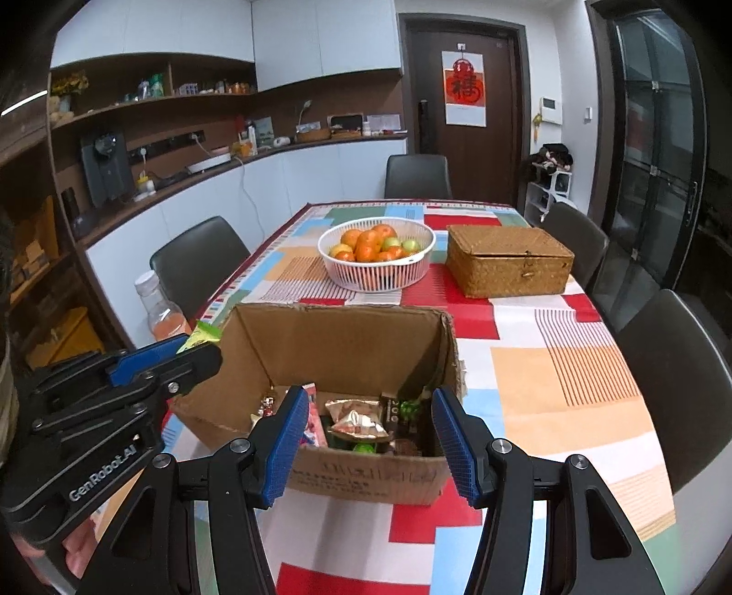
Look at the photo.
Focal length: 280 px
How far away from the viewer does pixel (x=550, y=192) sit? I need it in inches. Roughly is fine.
I'd say 62 in.
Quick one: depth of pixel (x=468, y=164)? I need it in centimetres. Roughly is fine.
202 cm.
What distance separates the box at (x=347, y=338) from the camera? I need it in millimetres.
That's 295 mm.
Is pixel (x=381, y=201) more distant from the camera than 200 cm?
No.
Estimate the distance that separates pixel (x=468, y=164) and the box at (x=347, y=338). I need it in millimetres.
About 2315 mm, straight-line.
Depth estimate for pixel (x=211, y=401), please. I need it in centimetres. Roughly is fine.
Close to 24 cm.
